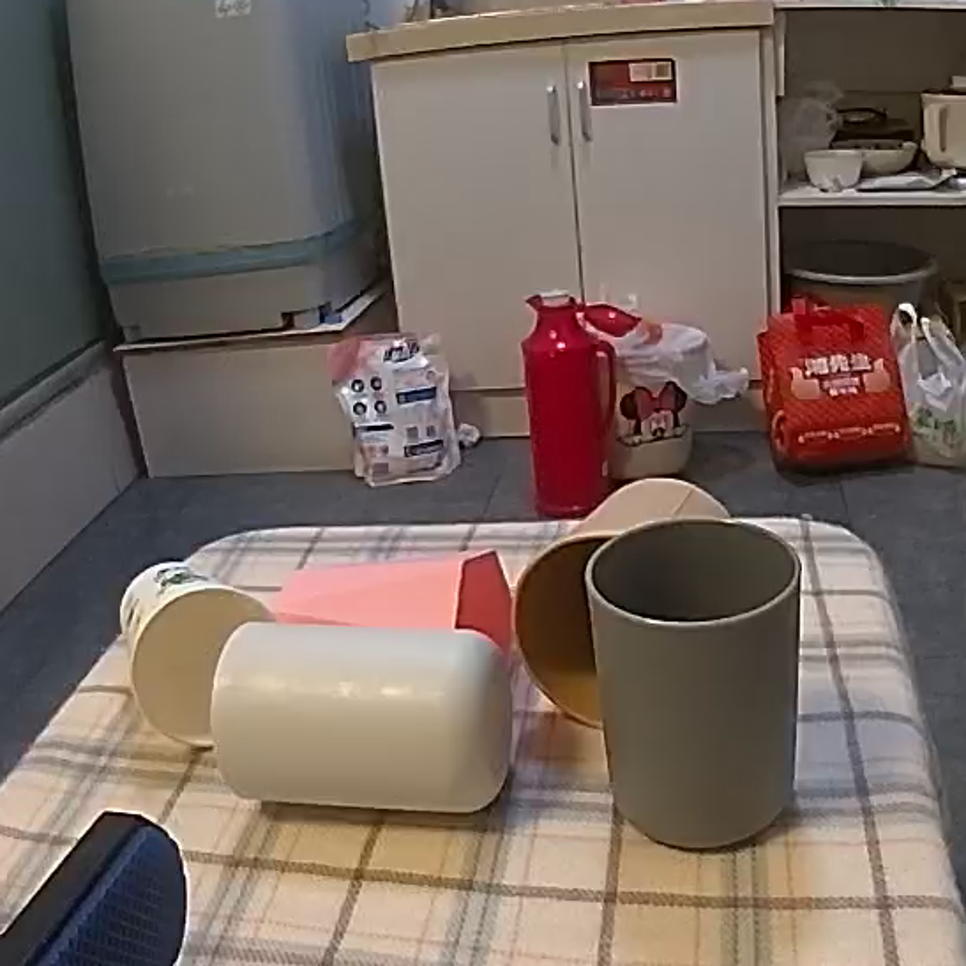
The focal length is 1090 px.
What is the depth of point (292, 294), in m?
1.89
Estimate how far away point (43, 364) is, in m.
1.75
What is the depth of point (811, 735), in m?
0.43
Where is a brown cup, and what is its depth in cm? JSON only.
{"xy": [557, 606], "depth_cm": 45.0}
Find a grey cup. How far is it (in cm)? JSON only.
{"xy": [693, 677], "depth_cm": 34.1}
